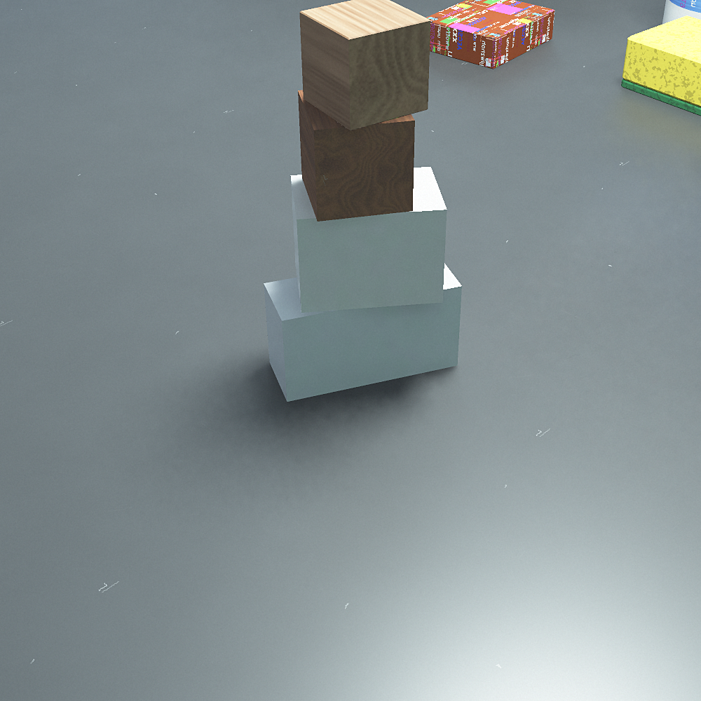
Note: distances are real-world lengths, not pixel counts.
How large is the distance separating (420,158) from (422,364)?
0.244 meters

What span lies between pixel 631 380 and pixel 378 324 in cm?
13.1

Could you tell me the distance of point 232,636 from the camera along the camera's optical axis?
1.325 ft

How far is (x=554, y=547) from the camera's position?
438 mm

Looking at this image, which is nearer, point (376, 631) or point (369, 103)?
point (376, 631)

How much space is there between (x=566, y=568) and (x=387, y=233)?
0.164 meters

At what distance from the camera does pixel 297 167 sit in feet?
2.376

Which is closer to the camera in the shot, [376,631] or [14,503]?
[376,631]

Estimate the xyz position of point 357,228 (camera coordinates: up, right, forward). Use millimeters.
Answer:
(55, 3, 472)

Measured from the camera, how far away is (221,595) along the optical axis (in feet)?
1.379

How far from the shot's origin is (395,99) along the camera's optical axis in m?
0.441

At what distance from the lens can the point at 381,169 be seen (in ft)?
1.493

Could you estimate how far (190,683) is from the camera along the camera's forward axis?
387mm

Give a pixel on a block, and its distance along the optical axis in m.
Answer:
[371, 252], 0.480 m

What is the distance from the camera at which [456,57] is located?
0.880 meters

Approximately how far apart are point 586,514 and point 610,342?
130 millimetres

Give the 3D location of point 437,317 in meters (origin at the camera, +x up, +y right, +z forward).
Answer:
(0.016, 0.043, 0.518)

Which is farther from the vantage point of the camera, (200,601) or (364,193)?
(364,193)
